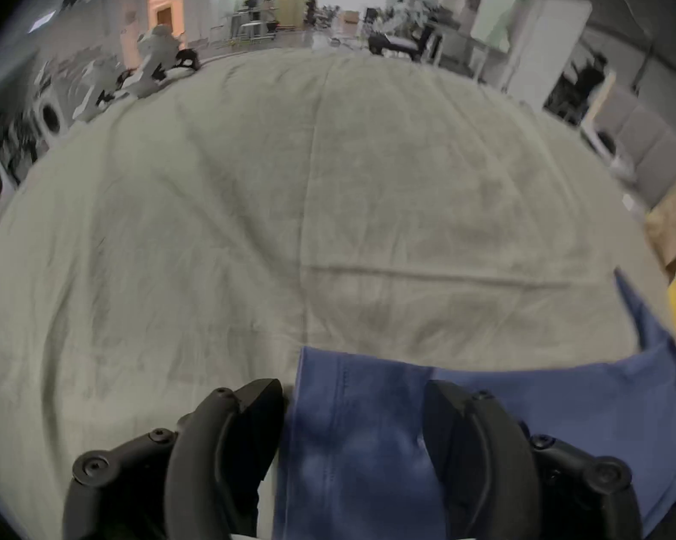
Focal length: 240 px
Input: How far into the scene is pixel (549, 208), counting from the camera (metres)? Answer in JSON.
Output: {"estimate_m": 0.182}
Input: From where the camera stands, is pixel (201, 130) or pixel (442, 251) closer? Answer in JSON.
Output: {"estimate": "pixel (442, 251)"}
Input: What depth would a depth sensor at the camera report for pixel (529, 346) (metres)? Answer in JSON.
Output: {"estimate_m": 0.108}
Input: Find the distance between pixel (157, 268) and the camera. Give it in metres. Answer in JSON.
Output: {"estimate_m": 0.120}
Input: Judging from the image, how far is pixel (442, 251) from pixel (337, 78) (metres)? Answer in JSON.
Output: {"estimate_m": 0.353}
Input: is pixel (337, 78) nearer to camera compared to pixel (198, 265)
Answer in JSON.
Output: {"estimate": false}
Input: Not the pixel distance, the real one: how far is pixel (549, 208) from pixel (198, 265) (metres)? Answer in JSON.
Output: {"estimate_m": 0.306}
